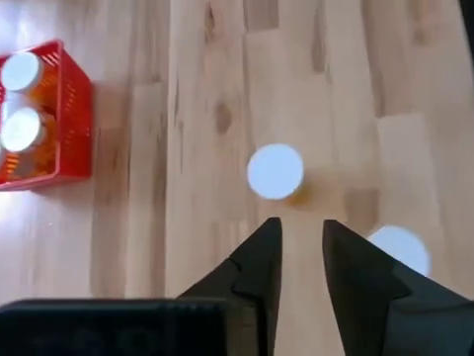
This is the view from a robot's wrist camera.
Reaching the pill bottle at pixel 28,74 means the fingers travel 259 mm to the left, 47 mm up and 235 mm forward.
